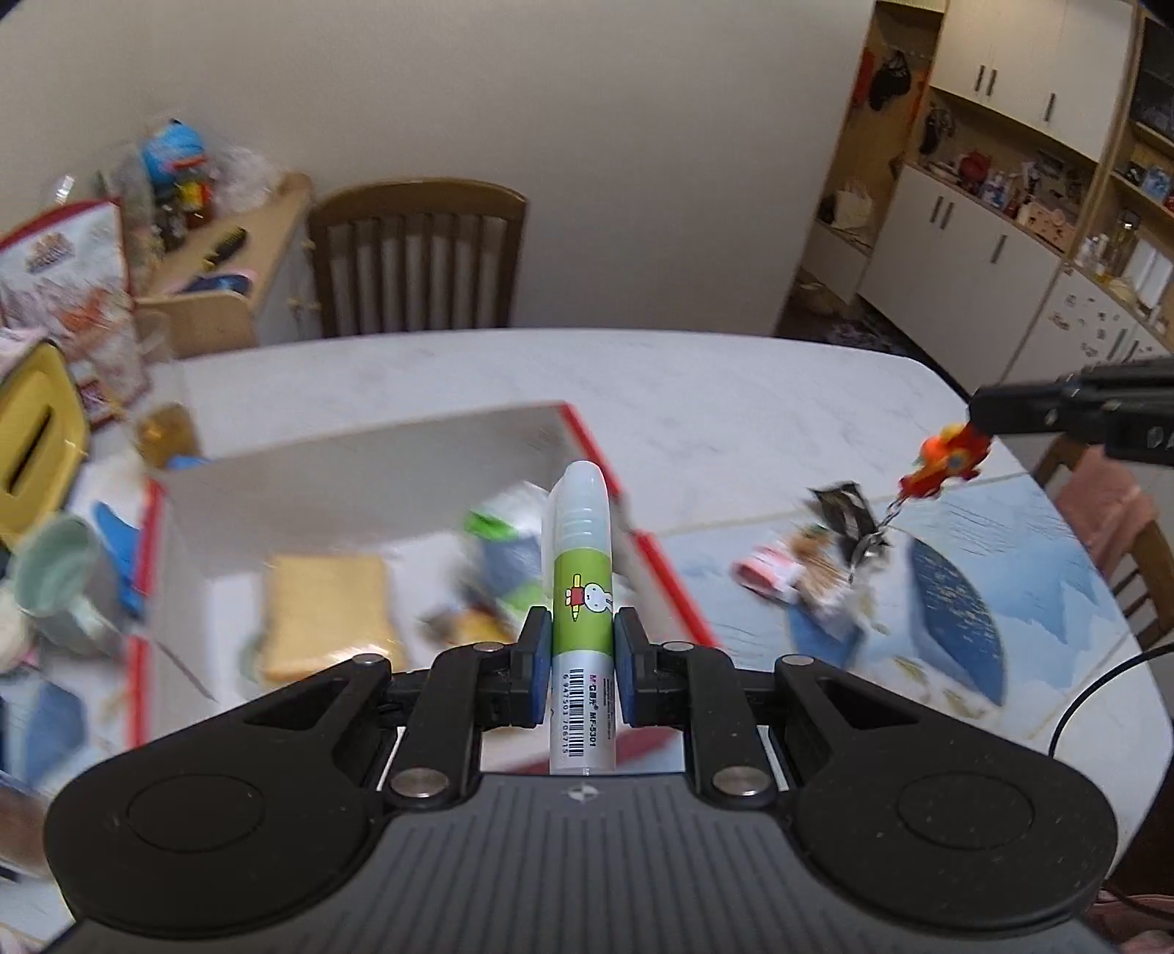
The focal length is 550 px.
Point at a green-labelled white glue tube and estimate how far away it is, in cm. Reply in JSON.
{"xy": [580, 511], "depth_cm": 17.2}
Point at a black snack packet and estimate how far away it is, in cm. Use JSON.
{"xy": [845, 511], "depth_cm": 45.6}
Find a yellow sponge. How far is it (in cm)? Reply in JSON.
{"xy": [328, 604], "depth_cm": 29.5}
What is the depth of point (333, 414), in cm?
48.4
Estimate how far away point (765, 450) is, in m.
0.539
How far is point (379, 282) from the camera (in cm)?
108.7
